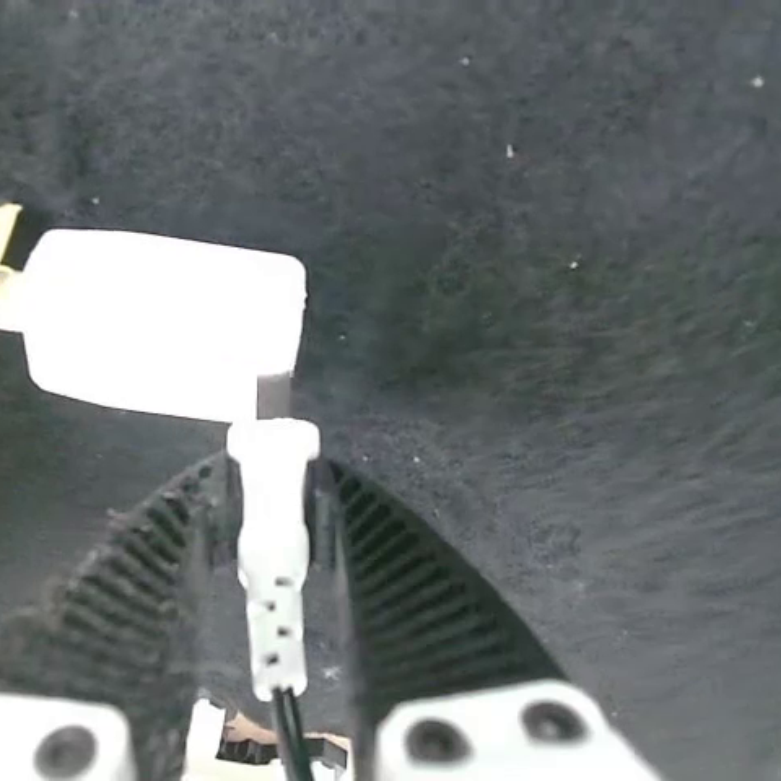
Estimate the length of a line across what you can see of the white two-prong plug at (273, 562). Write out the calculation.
Physical size ≈ 4.4 cm
Edges: (273, 418), (273, 689)
Size in pixels = 689 − 418 = 271 px
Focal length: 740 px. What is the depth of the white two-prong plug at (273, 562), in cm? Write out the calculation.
Depth = focal length × physical size / size in pixels = 740 × 4.4 / 271 = 12.0 cm
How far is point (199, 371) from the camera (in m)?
0.132
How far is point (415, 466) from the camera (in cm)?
17.1
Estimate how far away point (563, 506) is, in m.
0.175
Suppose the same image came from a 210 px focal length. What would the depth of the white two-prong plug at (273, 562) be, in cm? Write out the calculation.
Depth = focal length × physical size / size in pixels = 210 × 4.4 / 271 = 3.4 cm
